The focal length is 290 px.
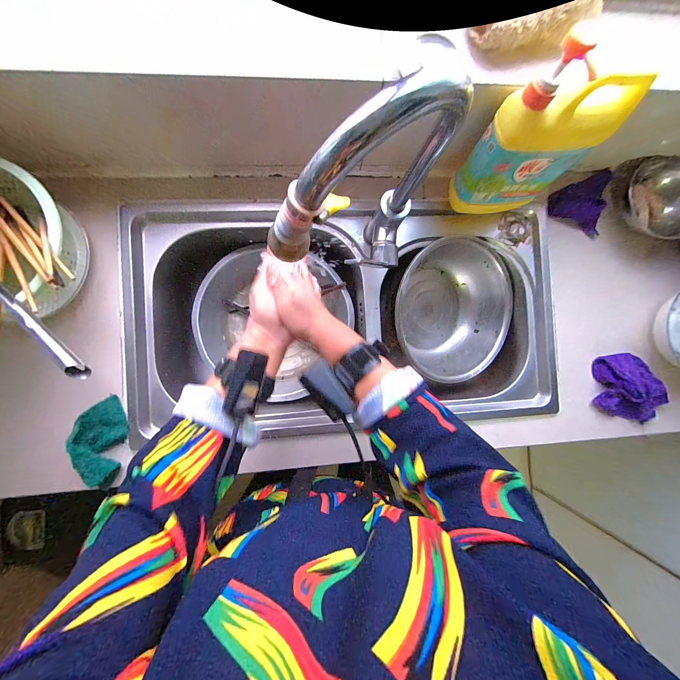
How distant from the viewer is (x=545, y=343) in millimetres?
541

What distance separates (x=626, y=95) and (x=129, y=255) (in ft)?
2.283

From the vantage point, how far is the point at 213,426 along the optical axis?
0.302m

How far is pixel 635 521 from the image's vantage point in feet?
3.098

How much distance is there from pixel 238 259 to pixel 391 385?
442 mm

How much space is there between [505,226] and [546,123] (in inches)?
8.60

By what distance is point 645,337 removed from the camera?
22.62 inches

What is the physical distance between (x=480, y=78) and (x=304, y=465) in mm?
600

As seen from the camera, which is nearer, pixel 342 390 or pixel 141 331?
pixel 342 390

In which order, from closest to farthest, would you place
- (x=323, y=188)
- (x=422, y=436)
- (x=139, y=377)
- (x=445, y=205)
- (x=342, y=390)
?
(x=323, y=188) → (x=422, y=436) → (x=342, y=390) → (x=139, y=377) → (x=445, y=205)

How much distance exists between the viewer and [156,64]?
13.76 inches

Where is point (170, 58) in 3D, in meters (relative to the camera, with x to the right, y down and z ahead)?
(-0.205, -0.341, 0.353)

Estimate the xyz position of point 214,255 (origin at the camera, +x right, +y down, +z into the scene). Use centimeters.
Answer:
(-24.4, -16.5, 56.8)

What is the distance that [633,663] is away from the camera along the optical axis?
0.150 m

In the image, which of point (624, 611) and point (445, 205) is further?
point (624, 611)

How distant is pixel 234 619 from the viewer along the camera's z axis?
176 millimetres

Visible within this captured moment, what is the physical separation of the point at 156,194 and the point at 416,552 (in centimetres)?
61.6

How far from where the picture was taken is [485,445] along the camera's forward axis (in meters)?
0.287

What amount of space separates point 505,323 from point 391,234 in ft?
1.048

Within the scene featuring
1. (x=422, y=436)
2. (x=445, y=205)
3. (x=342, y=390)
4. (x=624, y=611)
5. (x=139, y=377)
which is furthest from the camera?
(x=624, y=611)

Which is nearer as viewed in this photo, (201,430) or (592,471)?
(201,430)

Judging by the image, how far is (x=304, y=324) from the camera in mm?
357

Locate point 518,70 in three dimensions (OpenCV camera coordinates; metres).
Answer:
(0.203, -0.306, 0.331)
